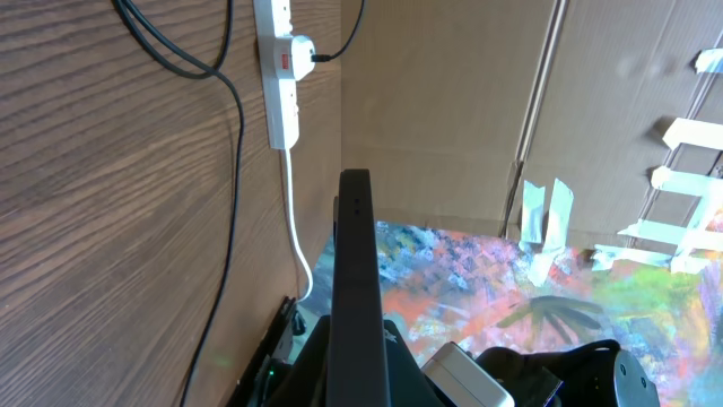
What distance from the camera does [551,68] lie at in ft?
2.459

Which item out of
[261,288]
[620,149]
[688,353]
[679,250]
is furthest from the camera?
[688,353]

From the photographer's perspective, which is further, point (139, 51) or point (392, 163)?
point (392, 163)

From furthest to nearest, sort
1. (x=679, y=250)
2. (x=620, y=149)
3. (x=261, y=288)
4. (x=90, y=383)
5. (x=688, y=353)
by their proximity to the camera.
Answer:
(x=688, y=353) > (x=679, y=250) > (x=620, y=149) > (x=261, y=288) > (x=90, y=383)

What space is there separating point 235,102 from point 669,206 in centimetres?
94.2

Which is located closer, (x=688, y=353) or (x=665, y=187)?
(x=665, y=187)

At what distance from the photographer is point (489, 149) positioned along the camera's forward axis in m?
0.853

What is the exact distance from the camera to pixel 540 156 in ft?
2.741

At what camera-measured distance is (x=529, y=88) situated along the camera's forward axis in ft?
2.546

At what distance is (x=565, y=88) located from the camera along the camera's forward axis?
0.762 meters

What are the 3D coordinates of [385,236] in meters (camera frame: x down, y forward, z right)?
(0.090, 1.023, 0.064)

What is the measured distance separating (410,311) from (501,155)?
551 millimetres

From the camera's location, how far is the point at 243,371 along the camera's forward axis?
519mm

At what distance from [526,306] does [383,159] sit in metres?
0.588

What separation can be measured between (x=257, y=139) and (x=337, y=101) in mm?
393

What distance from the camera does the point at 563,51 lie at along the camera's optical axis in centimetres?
73.2

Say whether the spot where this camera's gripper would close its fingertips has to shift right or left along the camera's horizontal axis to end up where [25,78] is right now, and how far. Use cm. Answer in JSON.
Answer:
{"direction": "left", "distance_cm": 18.7}

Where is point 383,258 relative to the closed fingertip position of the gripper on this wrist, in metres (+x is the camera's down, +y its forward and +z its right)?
(0.122, 0.965, 0.060)

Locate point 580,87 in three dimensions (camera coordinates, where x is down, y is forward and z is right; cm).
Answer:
(-24.1, 75.5, 45.0)

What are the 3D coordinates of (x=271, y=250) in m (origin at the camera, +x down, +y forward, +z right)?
(0.071, 0.569, -0.141)

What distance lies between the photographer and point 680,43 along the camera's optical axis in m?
0.686

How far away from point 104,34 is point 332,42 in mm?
555

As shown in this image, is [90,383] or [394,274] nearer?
[90,383]

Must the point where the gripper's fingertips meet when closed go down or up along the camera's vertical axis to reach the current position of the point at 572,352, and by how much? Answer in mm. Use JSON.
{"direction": "down", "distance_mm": 69}

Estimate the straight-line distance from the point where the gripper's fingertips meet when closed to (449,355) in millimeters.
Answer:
114

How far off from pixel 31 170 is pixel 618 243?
1.072 meters

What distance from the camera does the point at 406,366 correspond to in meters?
0.066
